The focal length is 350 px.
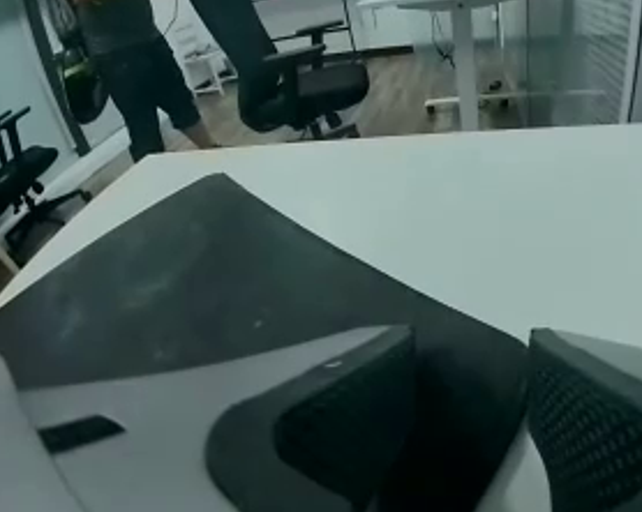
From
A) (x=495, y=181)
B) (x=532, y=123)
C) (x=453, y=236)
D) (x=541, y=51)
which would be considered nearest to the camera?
(x=453, y=236)

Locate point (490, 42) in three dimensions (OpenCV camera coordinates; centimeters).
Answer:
(129.1, -175.5, 228.3)

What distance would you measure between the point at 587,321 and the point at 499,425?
0.190ft

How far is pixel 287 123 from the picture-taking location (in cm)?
156.0

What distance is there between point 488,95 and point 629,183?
7.029ft

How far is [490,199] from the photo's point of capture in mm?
194

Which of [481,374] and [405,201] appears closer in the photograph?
[481,374]

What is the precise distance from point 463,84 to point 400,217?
1074 mm

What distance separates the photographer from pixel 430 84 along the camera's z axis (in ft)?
8.16

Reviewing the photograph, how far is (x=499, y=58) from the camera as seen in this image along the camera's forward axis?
228.5 cm

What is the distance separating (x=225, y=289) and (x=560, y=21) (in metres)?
1.12

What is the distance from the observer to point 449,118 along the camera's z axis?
6.430 feet

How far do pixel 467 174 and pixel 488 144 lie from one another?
0.04 m

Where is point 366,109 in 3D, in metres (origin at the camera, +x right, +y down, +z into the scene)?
(0.275, -1.045, 2.415)

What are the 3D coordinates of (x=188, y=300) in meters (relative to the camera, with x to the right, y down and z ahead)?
(-0.073, 0.026, 0.211)

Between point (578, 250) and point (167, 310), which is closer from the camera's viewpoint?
point (578, 250)

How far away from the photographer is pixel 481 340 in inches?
5.36

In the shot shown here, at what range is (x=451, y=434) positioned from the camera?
0.12 m

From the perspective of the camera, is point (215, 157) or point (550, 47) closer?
point (215, 157)

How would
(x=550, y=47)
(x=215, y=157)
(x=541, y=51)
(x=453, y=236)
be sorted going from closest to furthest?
(x=453, y=236), (x=215, y=157), (x=550, y=47), (x=541, y=51)

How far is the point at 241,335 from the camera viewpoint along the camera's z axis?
18.2cm

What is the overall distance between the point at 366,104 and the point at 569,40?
76.76 inches

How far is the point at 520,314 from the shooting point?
136 millimetres
